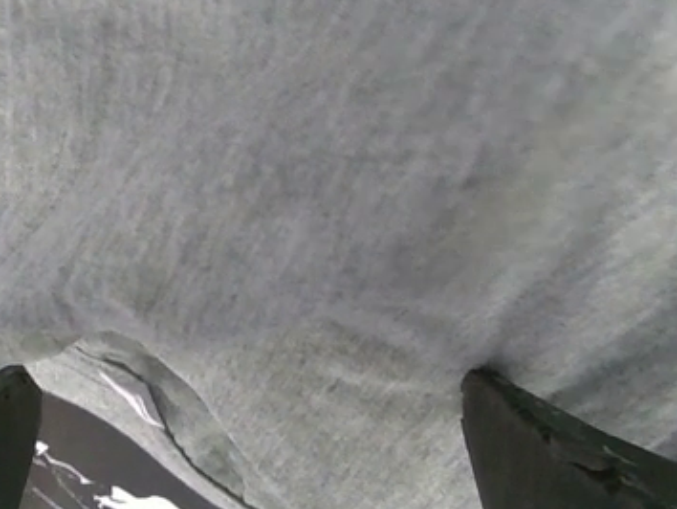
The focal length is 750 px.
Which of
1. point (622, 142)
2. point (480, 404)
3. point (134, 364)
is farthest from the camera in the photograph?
point (134, 364)

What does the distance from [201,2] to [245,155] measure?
2.7 cm

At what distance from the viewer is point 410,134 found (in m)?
0.122

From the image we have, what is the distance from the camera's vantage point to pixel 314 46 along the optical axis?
12.1 centimetres

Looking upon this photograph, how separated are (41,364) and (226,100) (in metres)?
0.098

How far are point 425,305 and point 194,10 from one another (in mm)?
65

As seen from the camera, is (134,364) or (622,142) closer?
(622,142)

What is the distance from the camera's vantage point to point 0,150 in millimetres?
158

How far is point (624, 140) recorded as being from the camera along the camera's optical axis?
0.111 meters

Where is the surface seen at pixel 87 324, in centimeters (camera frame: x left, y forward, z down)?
(5.4, 15.4, 1.5)

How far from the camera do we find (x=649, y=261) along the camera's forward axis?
0.118 m

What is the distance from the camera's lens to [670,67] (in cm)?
10.5

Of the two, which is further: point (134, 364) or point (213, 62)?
point (134, 364)

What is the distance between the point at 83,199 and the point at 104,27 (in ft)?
0.117

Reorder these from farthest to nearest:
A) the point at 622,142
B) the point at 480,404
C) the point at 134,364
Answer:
the point at 134,364 > the point at 480,404 > the point at 622,142

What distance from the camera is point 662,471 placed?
96 mm

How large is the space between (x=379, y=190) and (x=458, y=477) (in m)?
0.068

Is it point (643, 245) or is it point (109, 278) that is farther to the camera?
point (109, 278)

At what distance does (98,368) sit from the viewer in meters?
0.181

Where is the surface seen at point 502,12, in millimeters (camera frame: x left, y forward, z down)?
(-23, 108, -34)

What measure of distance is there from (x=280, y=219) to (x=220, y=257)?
1.5cm

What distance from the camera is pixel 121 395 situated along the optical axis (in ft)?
0.606

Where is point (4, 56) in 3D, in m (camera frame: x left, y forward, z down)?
(0.067, 0.144, -0.040)
